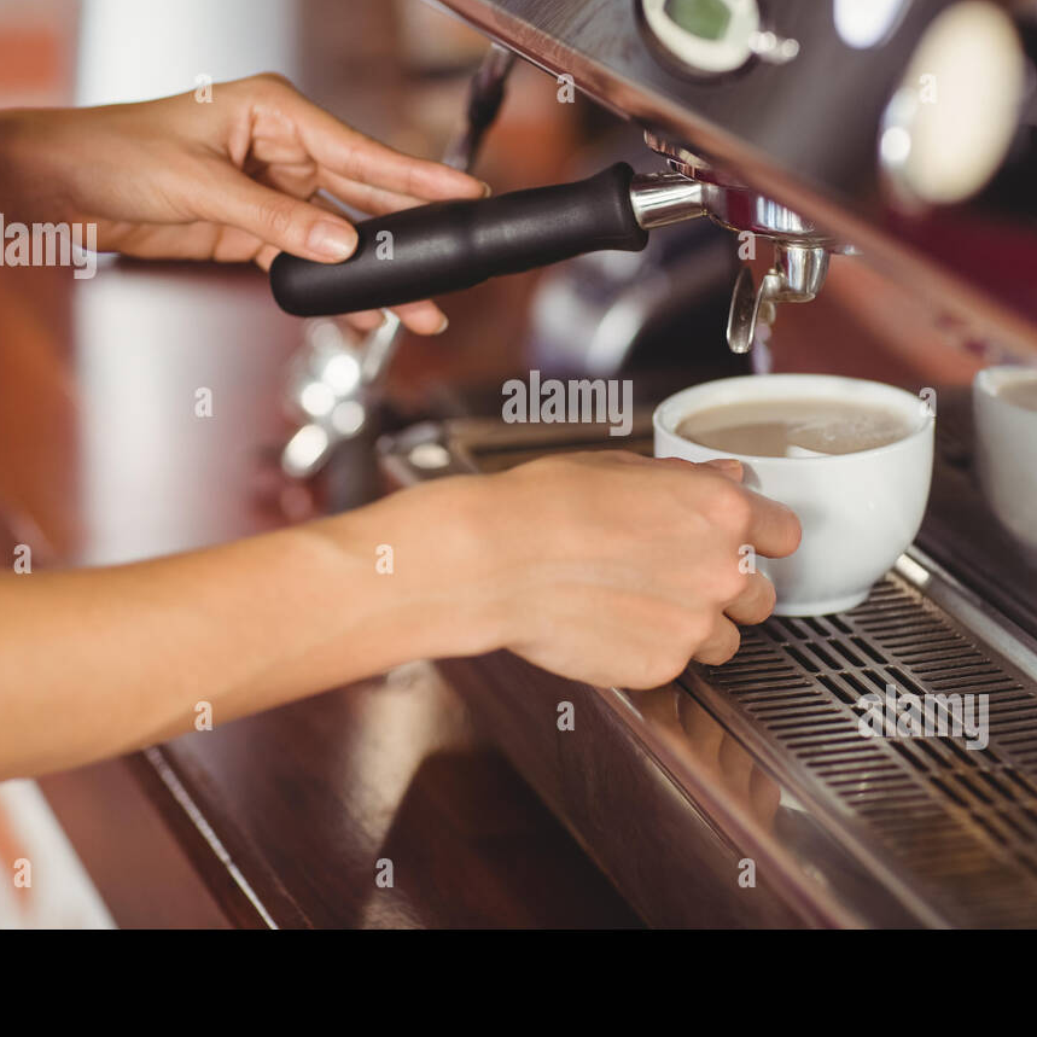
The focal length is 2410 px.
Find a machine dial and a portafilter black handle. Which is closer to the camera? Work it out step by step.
Machine dial: at (701, 13), depth ≈ 70.1 cm
Portafilter black handle: at (464, 246), depth ≈ 83.4 cm
Compare the depths: 70.1 < 83.4
Closer: machine dial
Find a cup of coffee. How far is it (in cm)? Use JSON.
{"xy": [817, 472], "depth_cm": 81.0}
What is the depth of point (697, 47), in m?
0.700
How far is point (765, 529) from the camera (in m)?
0.779
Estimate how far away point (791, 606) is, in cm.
83.9
